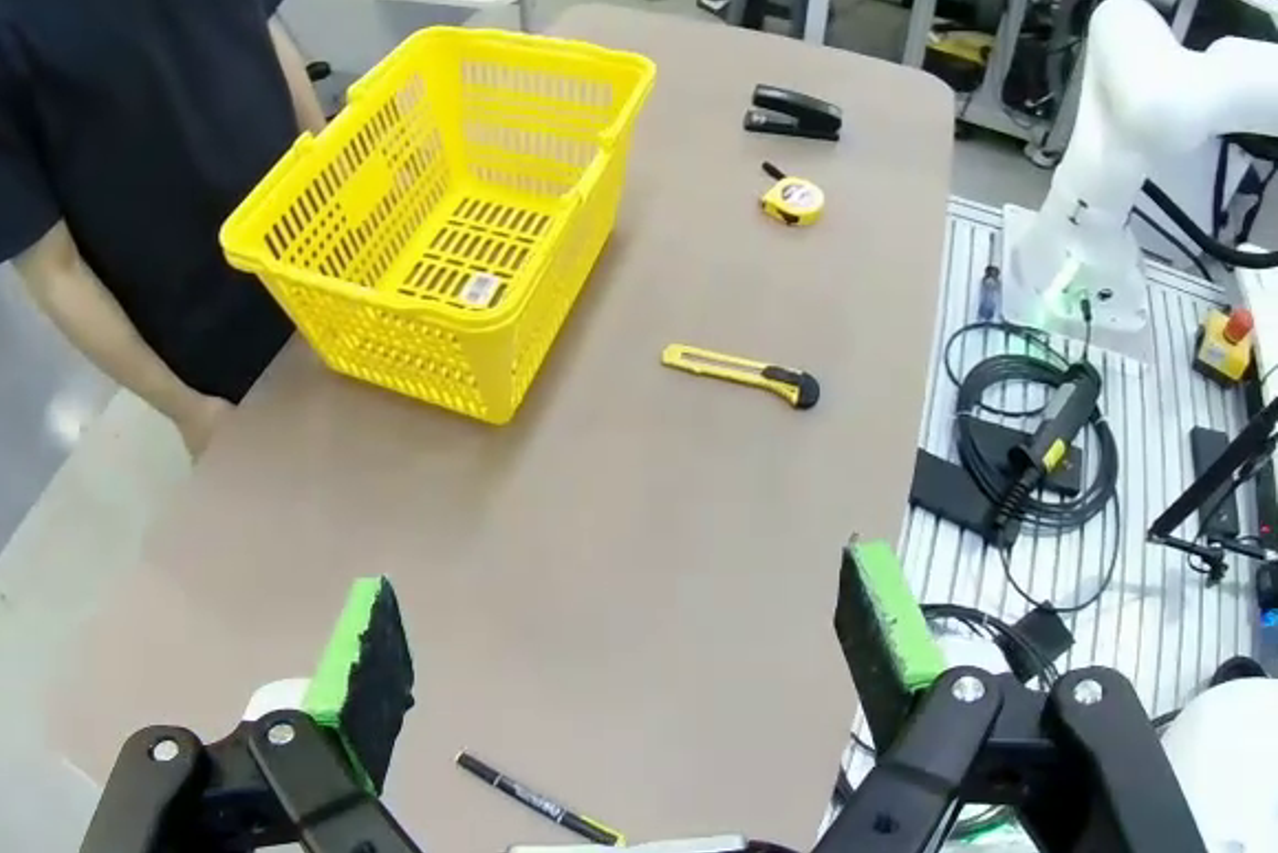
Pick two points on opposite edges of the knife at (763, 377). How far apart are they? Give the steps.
Real size ≈ 14.4 cm
Endpoints: (666, 346), (817, 395)
Size in the image = sqrt((817 - 666)^2 + (395 - 346)^2) = 159 px
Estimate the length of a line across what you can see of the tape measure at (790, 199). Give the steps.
Real size ≈ 6.3 cm
Endpoints: (769, 190), (821, 214)
Size in the image = sqrt((821 - 769)^2 + (214 - 190)^2) = 57 px
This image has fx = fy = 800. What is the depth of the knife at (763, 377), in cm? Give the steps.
Distance from the camera = focal length * real size / size in the image = 800 * 14.4 / 159 = 72.5 cm
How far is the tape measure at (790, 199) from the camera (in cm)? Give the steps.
Distance from the camera = focal length * real size / size in the image = 800 * 6.3 / 57 = 88.4 cm
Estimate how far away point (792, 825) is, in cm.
46.2
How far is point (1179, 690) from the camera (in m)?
0.591
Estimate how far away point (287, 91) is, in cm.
81.7
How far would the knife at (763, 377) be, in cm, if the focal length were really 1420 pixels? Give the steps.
Distance from the camera = focal length * real size / size in the image = 1420 * 14.4 / 159 = 128.6 cm
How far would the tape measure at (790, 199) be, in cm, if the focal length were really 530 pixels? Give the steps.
Distance from the camera = focal length * real size / size in the image = 530 * 6.3 / 57 = 58.6 cm
